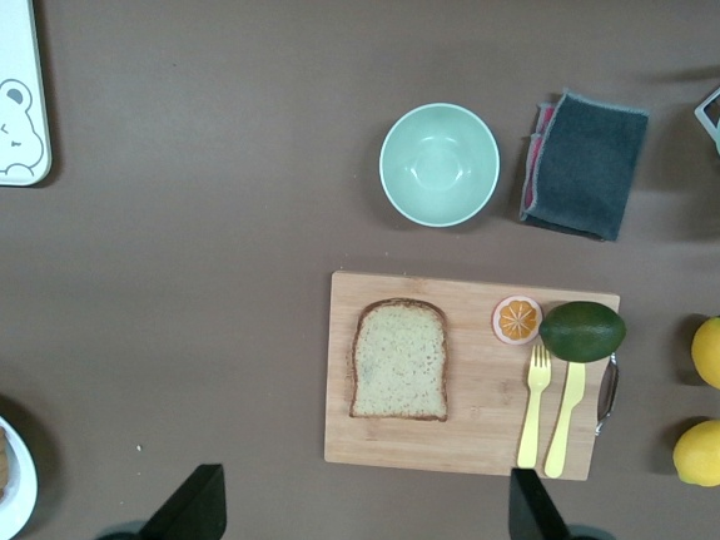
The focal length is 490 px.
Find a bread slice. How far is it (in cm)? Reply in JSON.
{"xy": [398, 341], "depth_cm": 56.7}
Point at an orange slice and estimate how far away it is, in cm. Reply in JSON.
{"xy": [516, 316], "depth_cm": 55.5}
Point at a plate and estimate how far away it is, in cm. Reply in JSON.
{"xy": [20, 510], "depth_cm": 59.7}
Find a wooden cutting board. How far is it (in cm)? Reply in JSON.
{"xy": [477, 439], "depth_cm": 59.5}
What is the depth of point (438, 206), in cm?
52.7
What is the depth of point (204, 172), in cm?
54.6
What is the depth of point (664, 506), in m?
0.619
